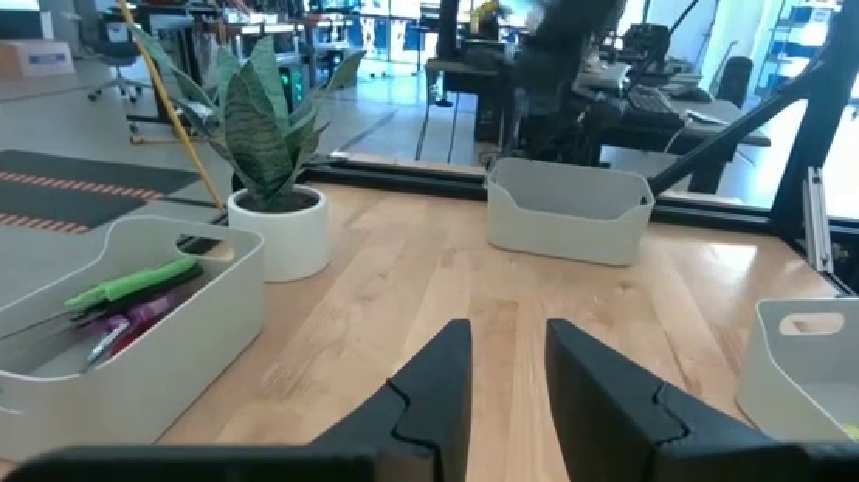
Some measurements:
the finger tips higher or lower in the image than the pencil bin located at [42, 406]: higher
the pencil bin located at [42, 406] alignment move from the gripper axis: 229 mm to the left, 106 mm down
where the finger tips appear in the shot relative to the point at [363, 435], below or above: above
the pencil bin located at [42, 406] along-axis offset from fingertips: 118 mm
